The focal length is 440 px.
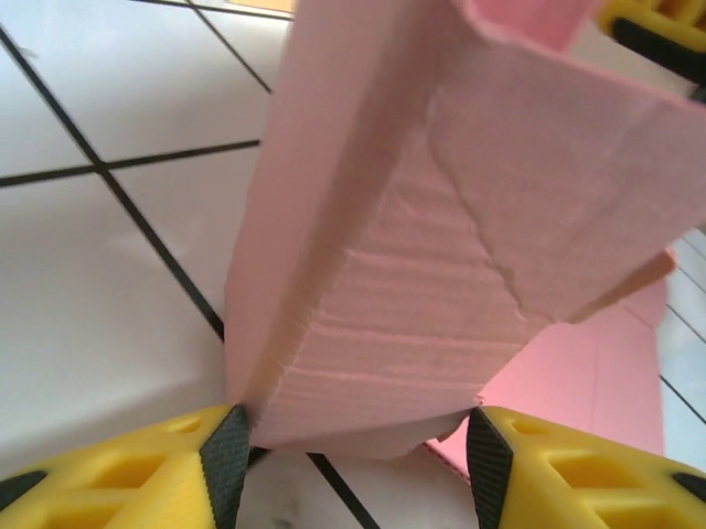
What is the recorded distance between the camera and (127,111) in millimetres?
159

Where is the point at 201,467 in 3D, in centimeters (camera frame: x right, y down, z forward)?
(-2.4, 3.2, 6.9)

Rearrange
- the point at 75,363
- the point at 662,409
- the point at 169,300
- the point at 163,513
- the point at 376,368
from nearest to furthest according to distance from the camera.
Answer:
the point at 163,513, the point at 376,368, the point at 75,363, the point at 169,300, the point at 662,409

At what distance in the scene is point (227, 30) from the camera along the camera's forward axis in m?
0.233

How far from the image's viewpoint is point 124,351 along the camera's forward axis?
10.9cm

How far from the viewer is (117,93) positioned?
16.3cm

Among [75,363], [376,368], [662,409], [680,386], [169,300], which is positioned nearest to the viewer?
[376,368]

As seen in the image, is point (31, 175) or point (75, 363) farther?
point (31, 175)

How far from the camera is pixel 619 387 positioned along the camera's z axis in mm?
213

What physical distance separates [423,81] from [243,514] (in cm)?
10.1

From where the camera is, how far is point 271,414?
89mm

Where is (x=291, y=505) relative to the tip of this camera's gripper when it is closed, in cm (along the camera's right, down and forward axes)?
(-1.6, 2.5, 1.3)

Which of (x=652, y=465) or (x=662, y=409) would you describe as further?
(x=662, y=409)

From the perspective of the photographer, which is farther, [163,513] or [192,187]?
[192,187]

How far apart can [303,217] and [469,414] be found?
60 mm

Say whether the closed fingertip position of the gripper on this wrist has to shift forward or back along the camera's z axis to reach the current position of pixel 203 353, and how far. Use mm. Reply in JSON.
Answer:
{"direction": "forward", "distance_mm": 25}

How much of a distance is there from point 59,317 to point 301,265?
0.078 meters

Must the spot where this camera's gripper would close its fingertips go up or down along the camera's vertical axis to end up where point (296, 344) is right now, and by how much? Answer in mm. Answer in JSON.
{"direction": "up", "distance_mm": 22}

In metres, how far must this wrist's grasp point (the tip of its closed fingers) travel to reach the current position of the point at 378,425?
0.005

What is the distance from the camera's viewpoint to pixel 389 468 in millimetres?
126

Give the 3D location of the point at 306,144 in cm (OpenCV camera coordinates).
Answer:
(-0.7, -1.9, 6.8)

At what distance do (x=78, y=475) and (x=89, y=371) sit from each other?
4.5cm

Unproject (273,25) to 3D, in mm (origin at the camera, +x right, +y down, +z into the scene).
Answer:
(-48, -148, 265)

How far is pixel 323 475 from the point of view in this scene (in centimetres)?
11.5

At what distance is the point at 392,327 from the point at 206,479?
1.56 inches

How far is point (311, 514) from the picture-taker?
0.354 feet
